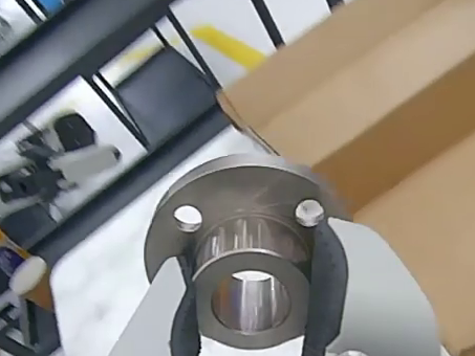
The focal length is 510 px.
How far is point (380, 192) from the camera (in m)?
0.470
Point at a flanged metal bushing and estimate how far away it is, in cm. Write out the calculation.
Pixel: (232, 218)
Edge pixels: (153, 217), (309, 271)
Size in the image = √((309 − 153)² + (271 − 217)²) = 165 px
Real size ≈ 4.1 cm
Depth = focal length × real size ÷ size in the image = 510 × 4.1 ÷ 165 = 12.7 cm
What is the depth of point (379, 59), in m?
0.580
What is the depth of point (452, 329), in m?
0.354
